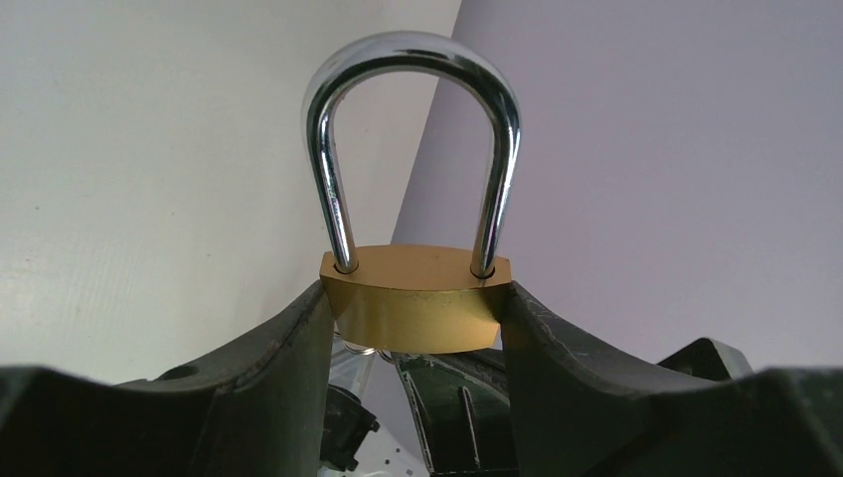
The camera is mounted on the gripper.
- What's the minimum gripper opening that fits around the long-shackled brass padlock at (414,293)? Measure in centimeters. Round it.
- 5 centimeters
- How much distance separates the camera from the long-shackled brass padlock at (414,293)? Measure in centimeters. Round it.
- 12 centimeters
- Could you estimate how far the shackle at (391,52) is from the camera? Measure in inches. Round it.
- 3 inches
